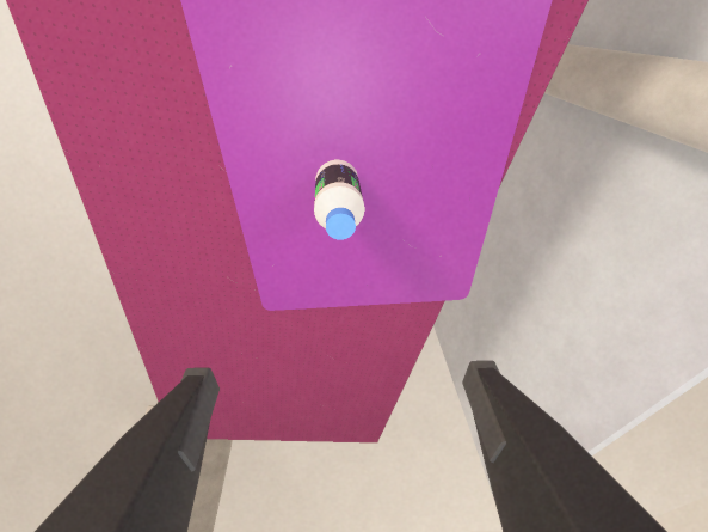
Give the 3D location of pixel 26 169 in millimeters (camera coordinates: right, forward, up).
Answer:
(-1025, 980, 302)

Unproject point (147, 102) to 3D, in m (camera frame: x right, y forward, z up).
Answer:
(-0.223, 0.344, 0.176)

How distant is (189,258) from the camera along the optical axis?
1.540ft

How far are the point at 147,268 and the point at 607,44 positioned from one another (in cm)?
92.4

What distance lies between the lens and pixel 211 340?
1.904ft

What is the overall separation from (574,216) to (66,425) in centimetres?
274.4

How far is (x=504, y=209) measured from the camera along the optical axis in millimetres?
921

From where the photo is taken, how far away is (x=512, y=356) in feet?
2.696

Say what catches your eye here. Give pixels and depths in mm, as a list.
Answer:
- bottle (338, 199): 329 mm

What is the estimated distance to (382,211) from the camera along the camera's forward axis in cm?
44.3

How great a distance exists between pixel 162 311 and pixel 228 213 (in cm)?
23.3

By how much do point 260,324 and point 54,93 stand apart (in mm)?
397

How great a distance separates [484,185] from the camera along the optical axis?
1.419 ft

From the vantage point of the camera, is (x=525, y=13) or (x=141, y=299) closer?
(x=525, y=13)

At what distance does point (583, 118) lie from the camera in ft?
2.262

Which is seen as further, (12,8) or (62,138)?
(62,138)

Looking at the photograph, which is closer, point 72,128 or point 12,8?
point 12,8

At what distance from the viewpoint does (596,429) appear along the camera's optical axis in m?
0.585
